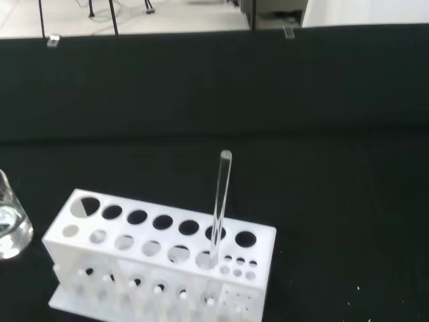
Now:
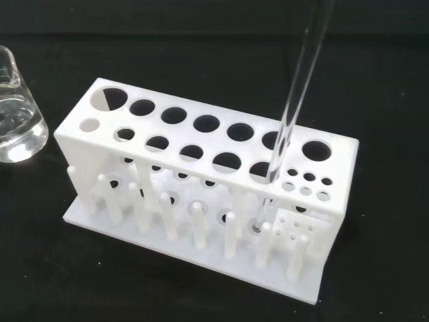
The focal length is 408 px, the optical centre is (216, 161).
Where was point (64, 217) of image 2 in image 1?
[49, 303]
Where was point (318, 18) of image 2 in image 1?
[221, 178]
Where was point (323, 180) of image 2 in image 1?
[250, 263]
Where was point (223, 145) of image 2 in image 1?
[176, 239]
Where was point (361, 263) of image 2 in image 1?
out of view
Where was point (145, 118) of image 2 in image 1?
[115, 221]
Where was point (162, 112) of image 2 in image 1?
[128, 215]
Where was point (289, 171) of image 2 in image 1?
[225, 257]
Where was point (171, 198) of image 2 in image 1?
[138, 280]
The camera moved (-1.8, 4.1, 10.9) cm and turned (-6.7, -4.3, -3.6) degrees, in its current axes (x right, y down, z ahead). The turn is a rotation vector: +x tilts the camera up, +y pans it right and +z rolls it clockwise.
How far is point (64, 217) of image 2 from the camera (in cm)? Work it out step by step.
Same point in image 1: (49, 303)
Lens distortion: small
Corrected for the turn = (49, 303) rotated by (6.7, 4.3, 3.6) degrees = (82, 239)
Disparity in y = 239 − 217 = 22 px
Pixels from centre = 239 − 161 = 78 px
Depth = (focal length × move down − pixels from centre × move ahead) / disparity = (408 × 4.1 − 78 × 10.9) / 22 = (1672.8 − 850.2) / 22 = 822.6 / 22 = 37.4 cm
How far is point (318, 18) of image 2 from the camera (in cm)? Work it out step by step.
Same point in image 1: (221, 178)
Lens distortion: small
Corrected for the turn = (221, 178) rotated by (6.7, 4.3, 3.6) degrees = (252, 131)
Disparity in y = 131 − 18 = 113 px
Pixels from centre = 131 − 161 = -30 px
Depth = (focal length × move down − pixels from centre × move ahead) / disparity = (408 × 4.1 − (-30) × 10.9) / 113 = (1672.8 − (-327)) / 113 = 1999.8 / 113 = 17.7 cm
